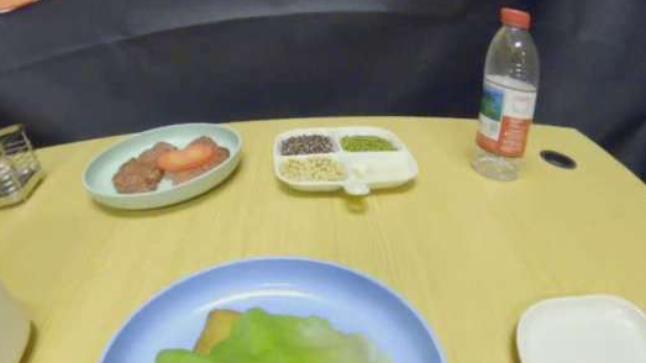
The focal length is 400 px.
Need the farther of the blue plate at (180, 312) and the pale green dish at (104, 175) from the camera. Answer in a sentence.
Ranking the blue plate at (180, 312) and the pale green dish at (104, 175) by depth, the farther comes out as the pale green dish.
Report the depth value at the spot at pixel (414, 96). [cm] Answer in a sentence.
In camera coordinates, the spot at pixel (414, 96) has a depth of 75.5 centimeters.
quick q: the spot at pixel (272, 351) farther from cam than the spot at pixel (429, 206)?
No.
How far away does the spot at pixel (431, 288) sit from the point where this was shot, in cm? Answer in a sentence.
The spot at pixel (431, 288) is at a depth of 28.9 centimeters.
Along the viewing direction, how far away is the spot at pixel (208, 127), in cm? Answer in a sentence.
Measured from the camera, the spot at pixel (208, 127) is 54.9 centimeters away.
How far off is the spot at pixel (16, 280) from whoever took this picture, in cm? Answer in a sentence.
The range from the camera to the spot at pixel (16, 280) is 29.0 centimeters.
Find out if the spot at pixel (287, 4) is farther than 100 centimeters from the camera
No.
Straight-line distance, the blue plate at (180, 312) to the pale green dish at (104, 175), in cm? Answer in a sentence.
From the blue plate at (180, 312) to the pale green dish at (104, 175) it is 31.2 centimeters.
